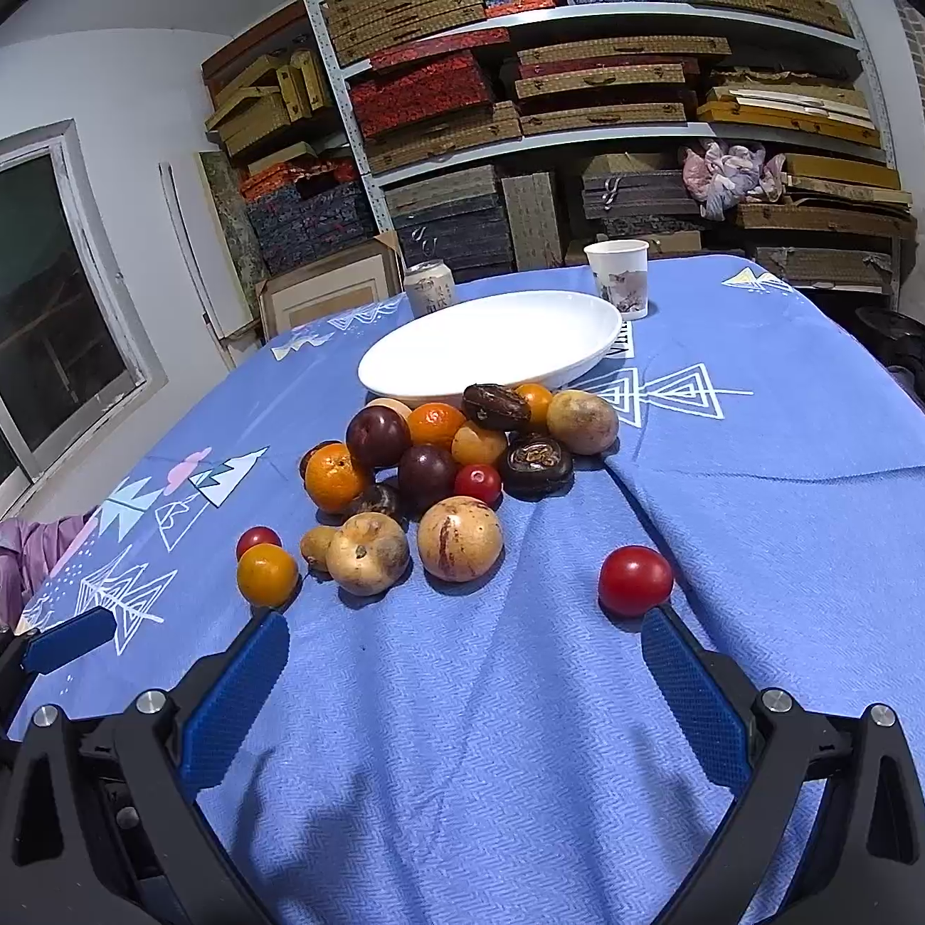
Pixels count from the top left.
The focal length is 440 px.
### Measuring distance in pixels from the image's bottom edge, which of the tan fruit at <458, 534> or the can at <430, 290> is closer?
The tan fruit

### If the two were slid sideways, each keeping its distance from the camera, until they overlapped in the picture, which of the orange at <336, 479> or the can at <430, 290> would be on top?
The orange

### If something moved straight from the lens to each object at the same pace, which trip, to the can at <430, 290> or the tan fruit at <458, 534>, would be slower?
The can

